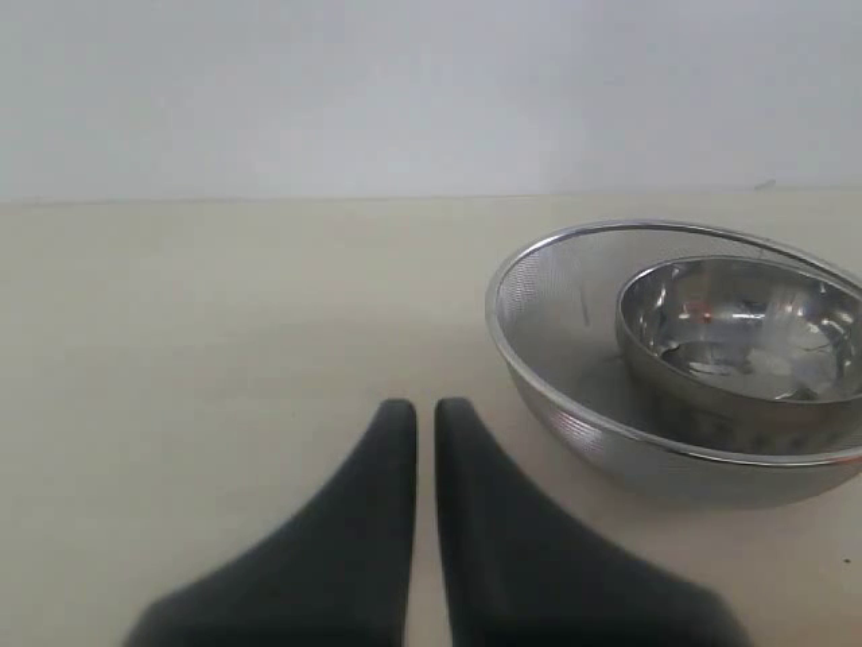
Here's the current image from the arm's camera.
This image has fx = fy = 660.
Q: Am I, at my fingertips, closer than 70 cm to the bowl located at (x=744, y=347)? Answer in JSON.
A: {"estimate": true}
